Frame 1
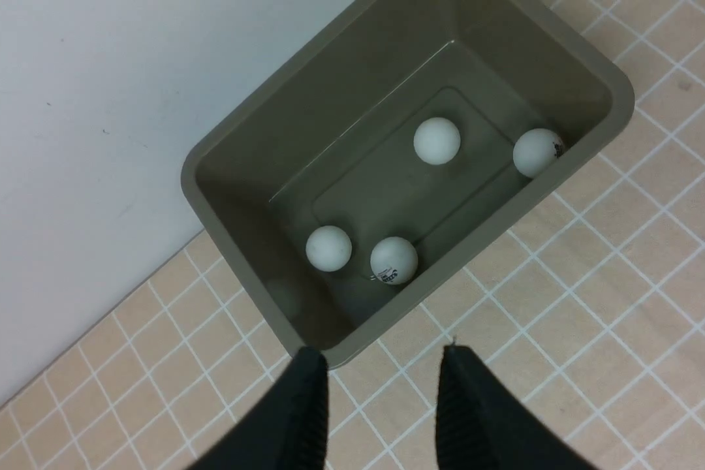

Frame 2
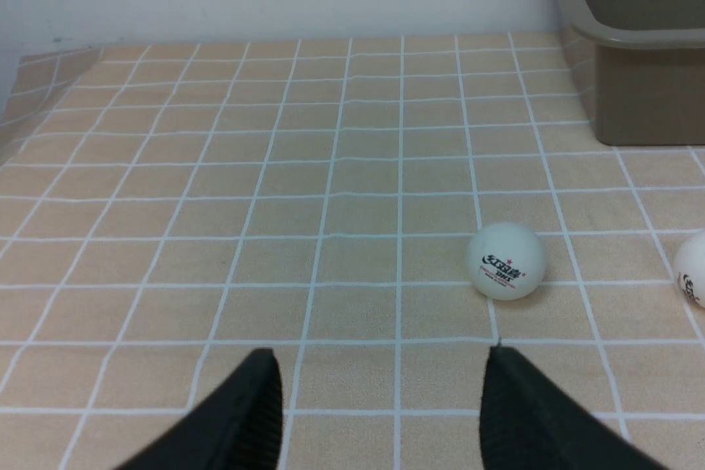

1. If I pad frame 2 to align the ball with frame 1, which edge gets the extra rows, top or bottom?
Bottom
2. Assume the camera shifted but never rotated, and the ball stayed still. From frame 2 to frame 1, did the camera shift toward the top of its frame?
No
